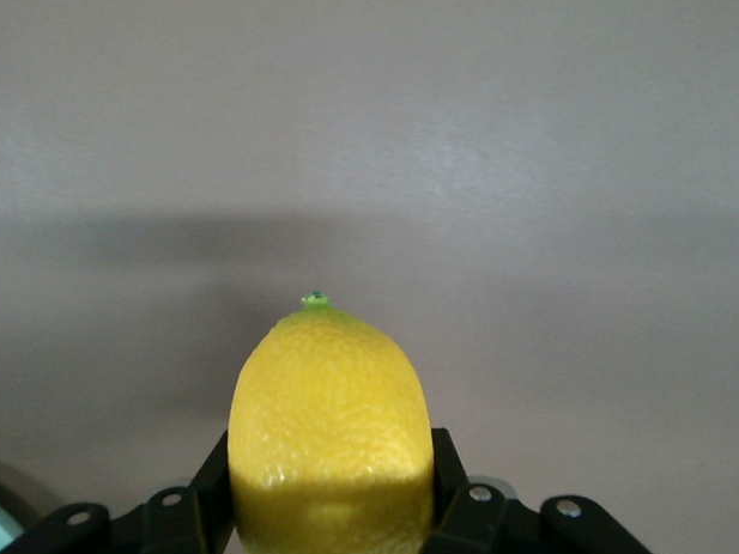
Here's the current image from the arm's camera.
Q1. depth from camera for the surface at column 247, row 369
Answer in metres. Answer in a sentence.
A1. In camera coordinates, the surface at column 247, row 369 has a depth of 0.15 meters.

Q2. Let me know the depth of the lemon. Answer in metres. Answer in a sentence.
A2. In this image, the depth of the lemon is roughly 0.13 meters.

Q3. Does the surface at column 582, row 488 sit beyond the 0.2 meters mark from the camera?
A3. yes

